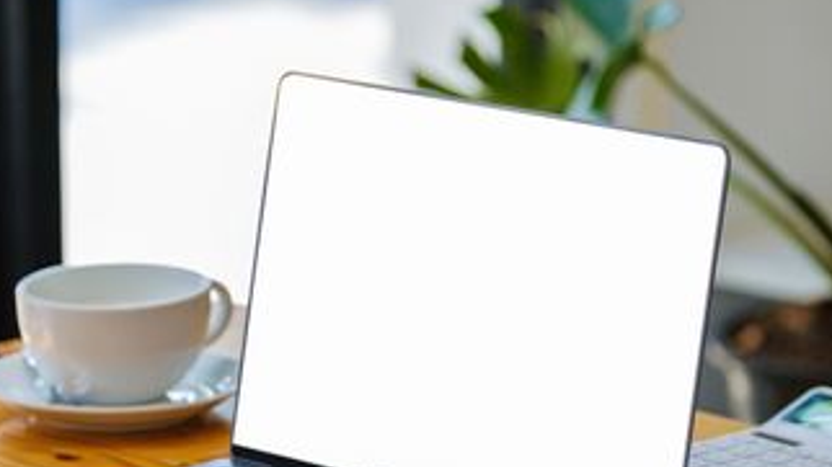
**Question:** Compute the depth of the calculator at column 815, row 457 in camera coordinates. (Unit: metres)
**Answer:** About 1.967 m

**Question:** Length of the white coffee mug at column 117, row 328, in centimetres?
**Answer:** About 11.4 cm

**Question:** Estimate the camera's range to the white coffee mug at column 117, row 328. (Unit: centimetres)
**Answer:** About 203.4 cm

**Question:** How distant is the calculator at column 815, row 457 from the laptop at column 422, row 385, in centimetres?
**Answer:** About 23.6 cm

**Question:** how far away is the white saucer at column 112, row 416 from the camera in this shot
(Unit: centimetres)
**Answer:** About 203.6 cm

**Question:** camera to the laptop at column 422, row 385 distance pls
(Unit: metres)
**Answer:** About 1.871 m

